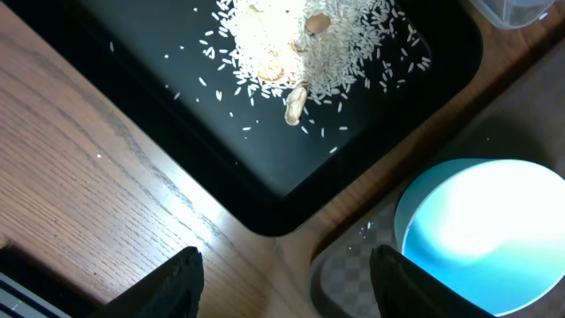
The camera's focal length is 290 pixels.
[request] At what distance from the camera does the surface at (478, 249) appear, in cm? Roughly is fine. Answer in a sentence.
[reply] In camera coordinates, the surface at (478, 249) has a depth of 24 cm.
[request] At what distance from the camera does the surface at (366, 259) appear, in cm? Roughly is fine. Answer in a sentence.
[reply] In camera coordinates, the surface at (366, 259) has a depth of 25 cm.
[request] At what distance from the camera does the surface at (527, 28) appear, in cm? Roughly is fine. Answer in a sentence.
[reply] In camera coordinates, the surface at (527, 28) has a depth of 20 cm.
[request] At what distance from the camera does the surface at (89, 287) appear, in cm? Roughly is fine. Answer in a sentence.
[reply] In camera coordinates, the surface at (89, 287) has a depth of 26 cm.
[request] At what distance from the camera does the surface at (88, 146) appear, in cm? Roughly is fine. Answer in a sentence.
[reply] In camera coordinates, the surface at (88, 146) has a depth of 22 cm.
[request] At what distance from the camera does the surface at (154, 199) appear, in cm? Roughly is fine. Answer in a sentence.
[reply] In camera coordinates, the surface at (154, 199) has a depth of 23 cm.
